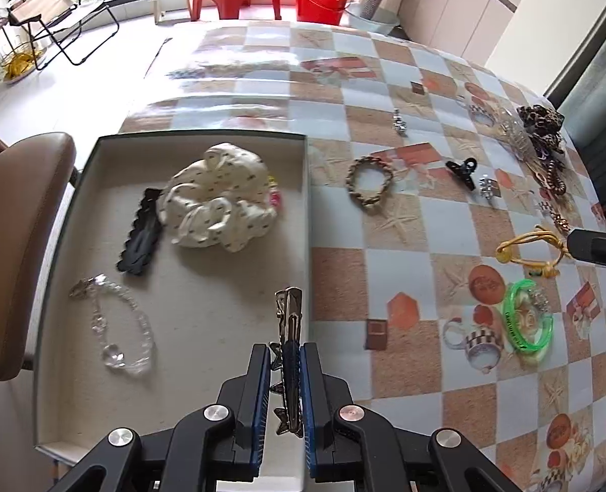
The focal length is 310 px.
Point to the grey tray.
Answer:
(301, 211)

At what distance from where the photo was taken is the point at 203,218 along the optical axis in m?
0.234

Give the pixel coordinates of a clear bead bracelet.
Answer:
(116,327)

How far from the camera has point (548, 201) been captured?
347 mm

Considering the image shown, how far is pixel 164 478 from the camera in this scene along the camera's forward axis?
0.048 m

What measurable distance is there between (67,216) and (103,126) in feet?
3.635

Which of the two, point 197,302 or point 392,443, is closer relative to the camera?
point 392,443

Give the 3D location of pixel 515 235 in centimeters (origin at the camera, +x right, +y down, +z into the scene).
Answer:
(25.1, -1.7, 30.7)

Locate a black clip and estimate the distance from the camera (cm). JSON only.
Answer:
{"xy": [141, 231], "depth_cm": 24.3}

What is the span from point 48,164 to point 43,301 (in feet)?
1.325

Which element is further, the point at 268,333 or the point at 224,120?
the point at 224,120

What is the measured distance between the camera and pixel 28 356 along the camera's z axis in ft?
1.173

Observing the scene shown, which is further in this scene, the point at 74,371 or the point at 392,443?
the point at 74,371

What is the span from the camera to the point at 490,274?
28.0 cm

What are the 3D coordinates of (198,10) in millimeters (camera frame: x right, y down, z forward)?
(-572, -1390, 1358)

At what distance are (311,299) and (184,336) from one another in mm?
104

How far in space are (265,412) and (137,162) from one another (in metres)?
0.281

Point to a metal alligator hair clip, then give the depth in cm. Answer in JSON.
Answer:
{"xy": [289, 317], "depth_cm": 12.2}

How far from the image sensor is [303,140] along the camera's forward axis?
0.906 ft

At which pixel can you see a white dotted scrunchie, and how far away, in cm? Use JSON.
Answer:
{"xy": [217, 206], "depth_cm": 22.7}

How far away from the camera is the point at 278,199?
273mm

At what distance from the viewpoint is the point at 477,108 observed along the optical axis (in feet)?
1.309
